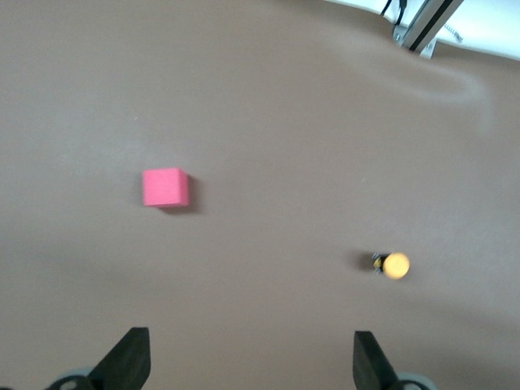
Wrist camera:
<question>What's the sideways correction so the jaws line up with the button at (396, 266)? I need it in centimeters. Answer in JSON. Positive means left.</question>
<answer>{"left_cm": -19.4}</answer>
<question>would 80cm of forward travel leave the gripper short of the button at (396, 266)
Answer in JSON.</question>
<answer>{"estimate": false}</answer>
